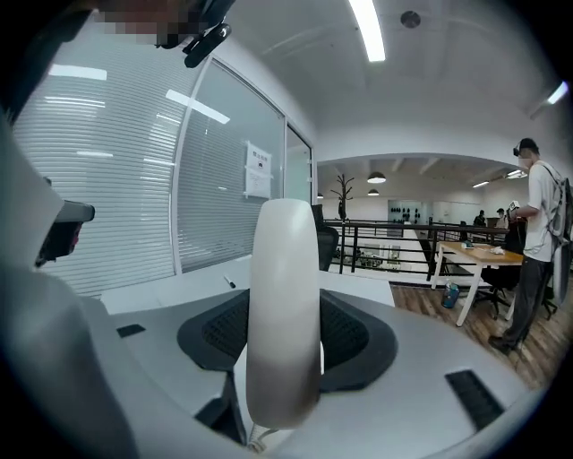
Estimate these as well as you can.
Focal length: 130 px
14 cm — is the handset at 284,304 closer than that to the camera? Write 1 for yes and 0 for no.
1
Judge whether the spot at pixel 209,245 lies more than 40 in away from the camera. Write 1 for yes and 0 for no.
0
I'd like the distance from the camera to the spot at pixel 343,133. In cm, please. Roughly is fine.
207
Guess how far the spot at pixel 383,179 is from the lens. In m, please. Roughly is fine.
3.06
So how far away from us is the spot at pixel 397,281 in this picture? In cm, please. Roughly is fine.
177
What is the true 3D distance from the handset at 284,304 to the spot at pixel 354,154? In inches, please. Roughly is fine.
102
